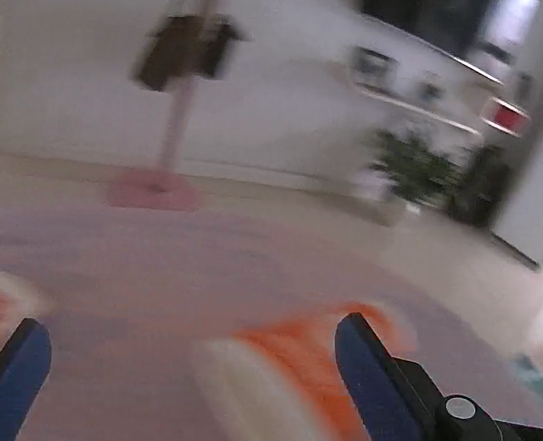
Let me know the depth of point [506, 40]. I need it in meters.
It's 1.954 meters away.
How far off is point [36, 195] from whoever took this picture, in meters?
Somewhere near 1.410 meters.
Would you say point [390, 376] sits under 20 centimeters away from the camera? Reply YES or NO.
YES
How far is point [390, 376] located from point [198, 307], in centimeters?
It's about 21.2 centimeters.
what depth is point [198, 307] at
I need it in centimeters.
Somewhere near 28.3 centimeters.
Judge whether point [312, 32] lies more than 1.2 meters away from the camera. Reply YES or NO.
YES
